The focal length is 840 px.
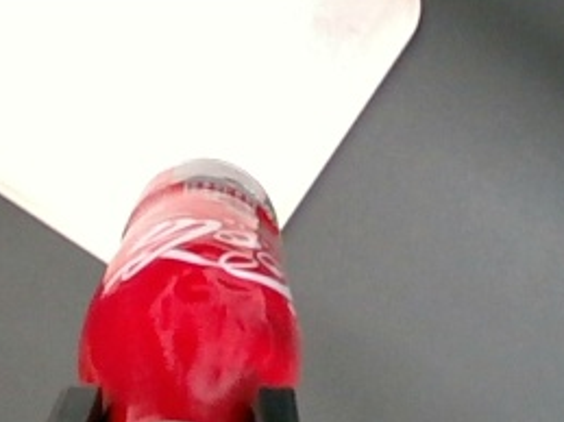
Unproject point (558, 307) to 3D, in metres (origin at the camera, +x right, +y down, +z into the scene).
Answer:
(0.187, 0.065, 0.591)

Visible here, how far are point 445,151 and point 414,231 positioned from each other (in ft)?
0.189

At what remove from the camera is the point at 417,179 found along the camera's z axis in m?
0.569

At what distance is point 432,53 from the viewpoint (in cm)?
55.8

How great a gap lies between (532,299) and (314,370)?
15.6cm

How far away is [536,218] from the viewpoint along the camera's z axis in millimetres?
581

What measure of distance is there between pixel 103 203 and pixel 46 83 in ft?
0.286

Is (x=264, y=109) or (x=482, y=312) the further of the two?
(x=482, y=312)

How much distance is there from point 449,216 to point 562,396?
15.0cm

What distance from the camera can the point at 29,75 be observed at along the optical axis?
1.749 ft

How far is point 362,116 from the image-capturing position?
0.559m

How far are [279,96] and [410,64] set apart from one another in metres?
0.089

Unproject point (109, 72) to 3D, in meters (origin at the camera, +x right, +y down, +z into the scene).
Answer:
(-0.113, -0.091, 0.538)

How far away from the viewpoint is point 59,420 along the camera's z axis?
137 mm

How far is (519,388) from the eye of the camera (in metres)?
0.597

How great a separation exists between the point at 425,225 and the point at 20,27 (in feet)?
0.979

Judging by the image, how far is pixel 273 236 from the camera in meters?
0.219

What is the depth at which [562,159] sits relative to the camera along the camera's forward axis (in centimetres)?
57.7

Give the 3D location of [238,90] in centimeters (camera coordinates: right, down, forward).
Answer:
(-2.9, -8.0, 54.8)
